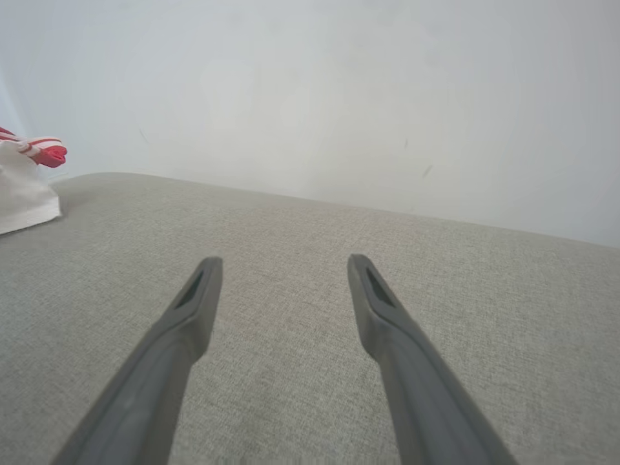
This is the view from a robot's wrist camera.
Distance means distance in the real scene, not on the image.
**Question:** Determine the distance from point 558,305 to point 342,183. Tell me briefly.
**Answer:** Between point 558,305 and point 342,183, the distance is 36.8 cm.

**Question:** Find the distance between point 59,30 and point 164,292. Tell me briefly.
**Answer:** The 3D distance between point 59,30 and point 164,292 comes to 79.4 cm.

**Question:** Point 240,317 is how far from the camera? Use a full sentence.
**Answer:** From the viewpoint of this photo, point 240,317 is 18.9 cm away.

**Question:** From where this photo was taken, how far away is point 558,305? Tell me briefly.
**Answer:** Measured from the camera, point 558,305 is 18.9 cm away.

